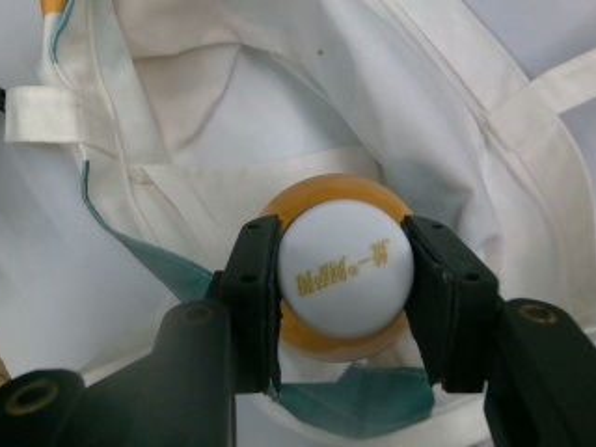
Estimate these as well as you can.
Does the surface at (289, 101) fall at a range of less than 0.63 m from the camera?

Yes

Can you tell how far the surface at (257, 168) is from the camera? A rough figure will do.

Approximately 26 cm

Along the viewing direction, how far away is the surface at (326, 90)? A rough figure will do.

Approximately 22 cm

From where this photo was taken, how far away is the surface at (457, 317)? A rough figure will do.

Approximately 7 cm

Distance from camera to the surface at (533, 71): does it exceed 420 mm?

No

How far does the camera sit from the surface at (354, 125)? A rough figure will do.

Approximately 21 cm

